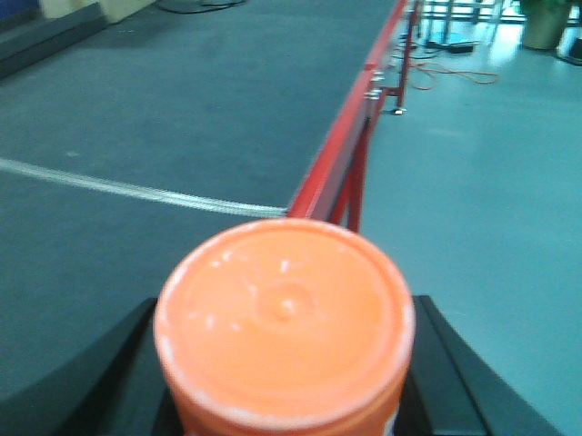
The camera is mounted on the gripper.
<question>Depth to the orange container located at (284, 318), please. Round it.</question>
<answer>About 0.09m from the camera.</answer>
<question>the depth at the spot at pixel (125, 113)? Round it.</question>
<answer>That's 0.94m.</answer>
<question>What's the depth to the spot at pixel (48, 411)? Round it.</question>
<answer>Somewhere near 0.07m.</answer>
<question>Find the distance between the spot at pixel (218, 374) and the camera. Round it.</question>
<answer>It's roughly 0.08m from the lens.</answer>
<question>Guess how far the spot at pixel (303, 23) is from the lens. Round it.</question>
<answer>Maybe 1.42m.</answer>
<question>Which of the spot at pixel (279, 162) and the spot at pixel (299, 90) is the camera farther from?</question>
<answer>The more distant is the spot at pixel (299, 90).</answer>
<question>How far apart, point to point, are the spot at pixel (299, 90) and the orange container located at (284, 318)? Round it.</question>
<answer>Looks like 0.97m.</answer>
